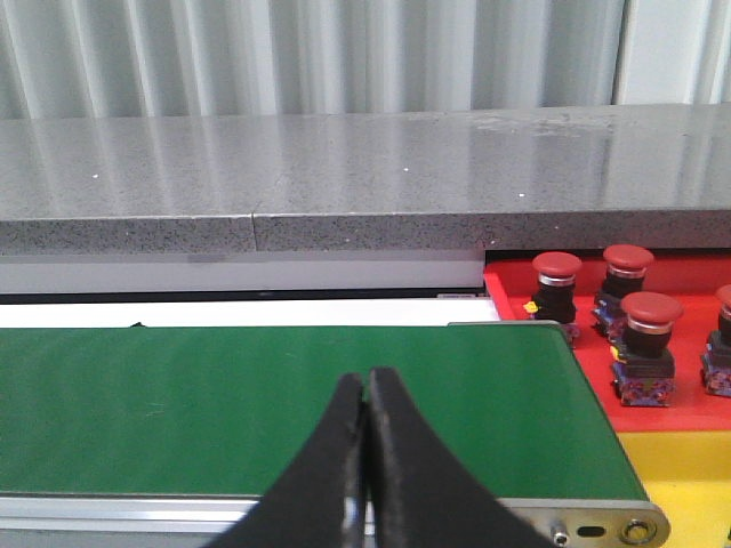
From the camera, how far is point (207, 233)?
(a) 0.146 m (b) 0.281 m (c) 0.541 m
(c) 0.541 m
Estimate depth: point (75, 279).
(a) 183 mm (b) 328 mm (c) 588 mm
(c) 588 mm
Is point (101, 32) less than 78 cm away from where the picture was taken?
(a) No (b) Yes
(a) No
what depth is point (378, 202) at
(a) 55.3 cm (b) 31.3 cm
(a) 55.3 cm
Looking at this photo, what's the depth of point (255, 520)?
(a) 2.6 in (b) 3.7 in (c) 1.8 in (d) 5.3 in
(a) 2.6 in
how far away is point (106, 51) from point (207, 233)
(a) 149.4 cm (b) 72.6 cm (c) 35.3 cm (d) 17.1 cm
(b) 72.6 cm
